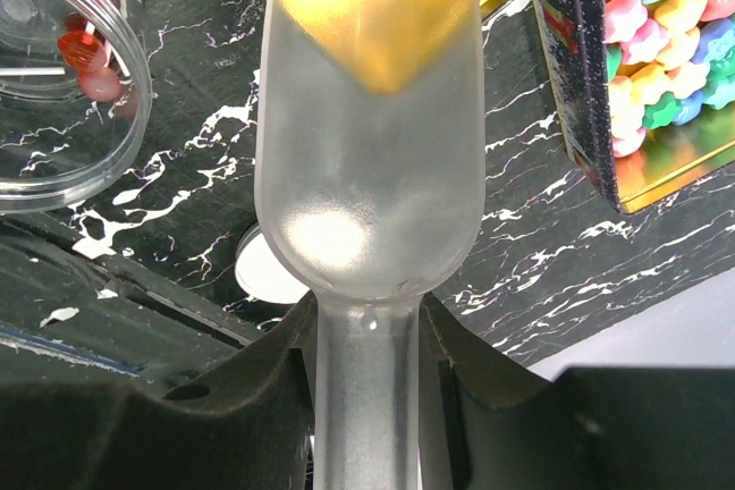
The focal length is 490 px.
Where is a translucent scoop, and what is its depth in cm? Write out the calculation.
Position in the image: (370, 159)
Edge pixels: (262, 227), (478, 227)
Size in pixels = 478 - 262 = 216 px
True size ≈ 5.3 cm
Depth = focal length × true size / size in pixels = 490 × 5.3 / 216 = 12.0 cm
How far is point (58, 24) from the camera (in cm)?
17.7
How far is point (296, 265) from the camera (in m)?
0.119
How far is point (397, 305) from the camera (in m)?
0.120
